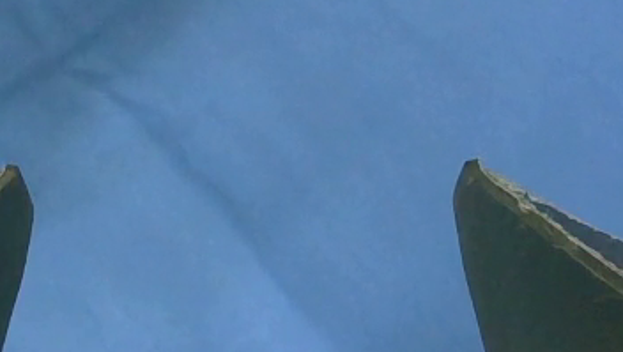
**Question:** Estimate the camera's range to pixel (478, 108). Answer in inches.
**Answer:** It's 14.3in away.

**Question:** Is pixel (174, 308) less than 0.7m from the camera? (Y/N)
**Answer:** Y

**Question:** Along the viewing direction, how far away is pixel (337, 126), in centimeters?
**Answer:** 36.0cm or so.

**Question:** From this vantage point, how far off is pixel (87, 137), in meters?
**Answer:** Around 0.356m.

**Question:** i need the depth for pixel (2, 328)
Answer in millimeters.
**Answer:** I'd say 133mm.

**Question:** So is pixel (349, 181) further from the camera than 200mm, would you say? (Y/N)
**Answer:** Y

